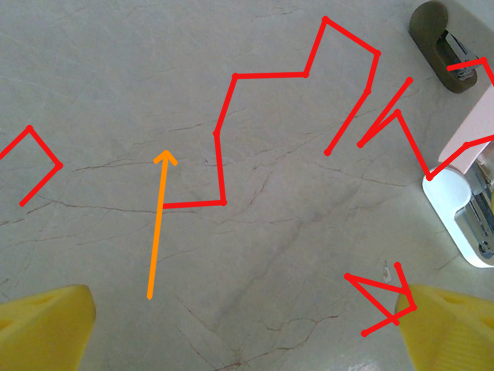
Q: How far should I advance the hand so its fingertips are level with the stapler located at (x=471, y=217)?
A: approximately 7.3cm
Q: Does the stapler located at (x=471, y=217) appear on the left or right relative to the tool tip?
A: right
